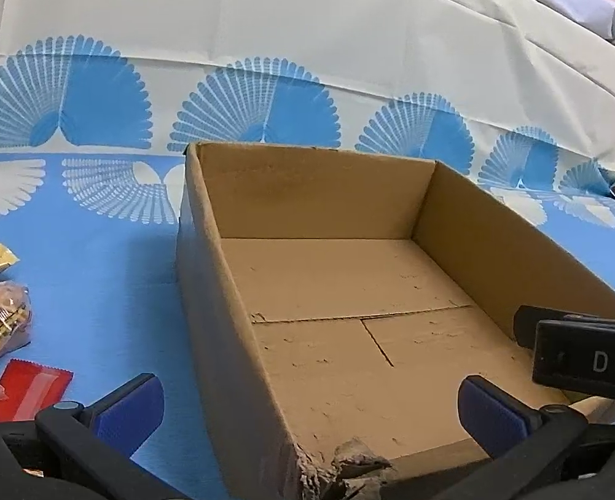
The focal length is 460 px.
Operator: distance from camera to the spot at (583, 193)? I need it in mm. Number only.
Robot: 1034
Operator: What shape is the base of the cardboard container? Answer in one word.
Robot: Rectangular
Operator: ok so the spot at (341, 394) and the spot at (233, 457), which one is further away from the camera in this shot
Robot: spot at (341, 394)
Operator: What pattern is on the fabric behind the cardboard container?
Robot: The fabric has a row of blue fan-like shapes on a white background.
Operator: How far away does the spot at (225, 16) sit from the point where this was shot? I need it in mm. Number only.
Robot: 597
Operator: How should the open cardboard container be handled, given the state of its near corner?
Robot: Gently, avoiding the torn corner
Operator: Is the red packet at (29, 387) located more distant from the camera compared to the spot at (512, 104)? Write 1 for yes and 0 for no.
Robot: 0
